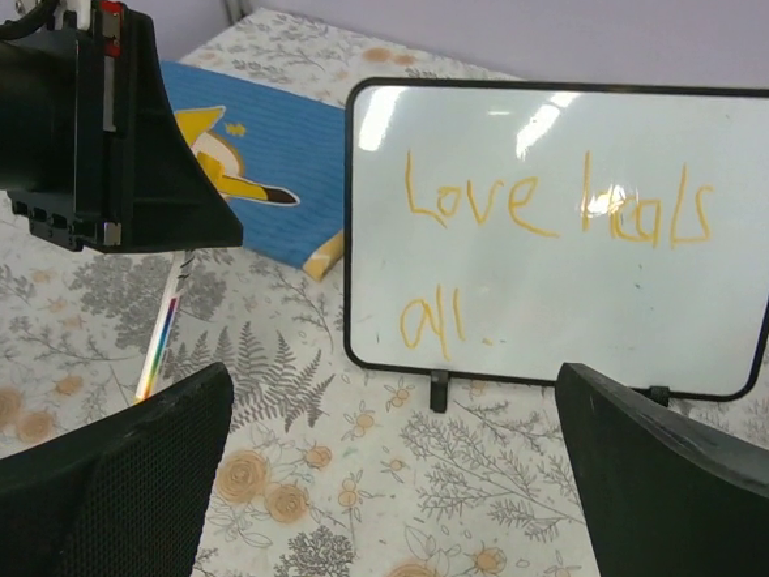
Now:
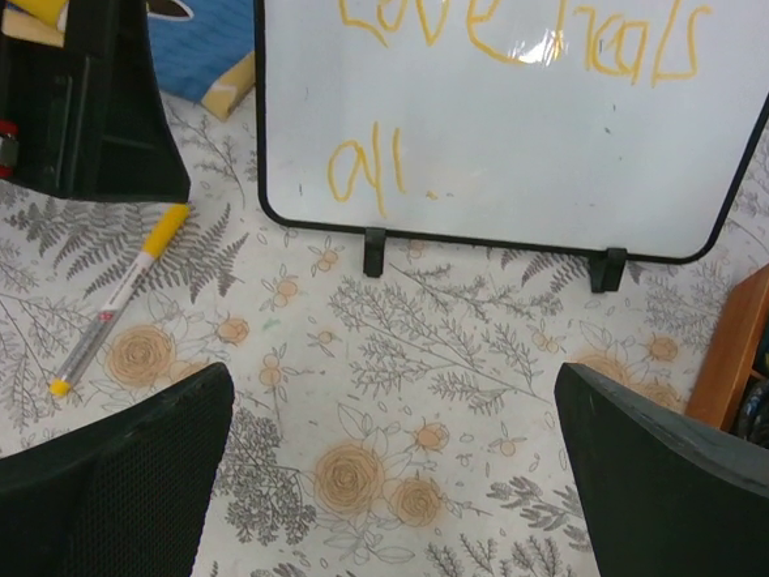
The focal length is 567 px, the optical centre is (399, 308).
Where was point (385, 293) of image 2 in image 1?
[450, 426]
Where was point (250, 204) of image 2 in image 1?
[336, 349]
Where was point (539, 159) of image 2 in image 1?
[579, 310]
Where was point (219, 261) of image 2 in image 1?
[310, 397]
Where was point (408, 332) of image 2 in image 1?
[469, 462]
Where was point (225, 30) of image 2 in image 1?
[324, 212]
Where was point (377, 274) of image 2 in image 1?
[443, 410]
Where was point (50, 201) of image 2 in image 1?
[181, 346]
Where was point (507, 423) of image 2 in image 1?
[561, 551]
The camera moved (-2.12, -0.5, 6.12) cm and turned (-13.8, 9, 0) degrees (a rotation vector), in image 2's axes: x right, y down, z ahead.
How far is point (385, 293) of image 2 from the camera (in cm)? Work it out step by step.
In image 1: (450, 426)
Lens distortion: small
With the camera's turn undone = (450, 426) rotated by (13.8, -9, 0) degrees = (360, 287)
Shift in x = 360 − 385 = -25 px
Pixels from centre = 360 − 399 = -39 px
Depth = (focal length × move right − pixels from centre × move ahead) ÷ shift = (567 × (-2.12) − (-39) × 6.12) ÷ (-25) = (-1202.04 − (-238.68)) ÷ (-25) = -963.36 ÷ (-25) = 38.5 cm
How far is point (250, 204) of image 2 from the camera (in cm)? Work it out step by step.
In image 1: (336, 349)
Lens distortion: small
With the camera's turn undone = (336, 349) rotated by (13.8, -9, 0) degrees = (242, 210)
Shift in x = 242 − 250 = -8 px, too small to triangulate
Estimated depth ≈ 39.4 cm
